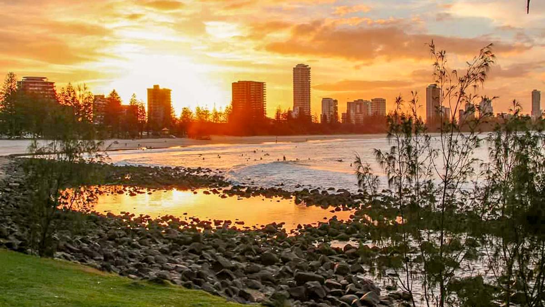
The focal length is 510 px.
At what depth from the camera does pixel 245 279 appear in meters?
12.1

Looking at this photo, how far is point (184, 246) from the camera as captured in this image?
16.0 meters

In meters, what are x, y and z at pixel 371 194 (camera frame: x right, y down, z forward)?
(1.88, 0.78, 9.62)

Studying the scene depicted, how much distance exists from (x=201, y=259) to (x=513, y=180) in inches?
364

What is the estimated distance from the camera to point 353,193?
107ft

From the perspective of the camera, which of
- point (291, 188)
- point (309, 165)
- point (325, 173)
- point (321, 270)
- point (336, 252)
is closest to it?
point (321, 270)

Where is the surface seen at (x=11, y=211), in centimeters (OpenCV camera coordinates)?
(-969, 214, 1883)

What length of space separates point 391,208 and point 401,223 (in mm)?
328

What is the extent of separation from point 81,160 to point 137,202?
54.2 feet

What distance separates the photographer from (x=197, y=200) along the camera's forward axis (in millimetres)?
29453

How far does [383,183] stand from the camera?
35.4 metres

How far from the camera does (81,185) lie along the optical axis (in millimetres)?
12156

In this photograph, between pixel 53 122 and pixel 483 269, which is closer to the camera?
pixel 483 269

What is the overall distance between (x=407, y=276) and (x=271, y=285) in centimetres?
435

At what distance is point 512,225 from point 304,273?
227 inches

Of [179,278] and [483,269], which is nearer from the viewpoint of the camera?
[483,269]

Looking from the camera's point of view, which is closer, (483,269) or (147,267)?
(483,269)

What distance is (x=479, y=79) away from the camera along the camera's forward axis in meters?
8.45

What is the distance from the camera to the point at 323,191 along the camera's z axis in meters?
33.5

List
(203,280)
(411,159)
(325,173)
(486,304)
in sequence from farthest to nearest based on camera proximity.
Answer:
1. (325,173)
2. (203,280)
3. (411,159)
4. (486,304)

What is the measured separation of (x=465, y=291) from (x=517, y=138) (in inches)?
95.8

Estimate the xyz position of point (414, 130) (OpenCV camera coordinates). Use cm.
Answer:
(258, -42, 918)

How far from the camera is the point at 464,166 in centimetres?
862
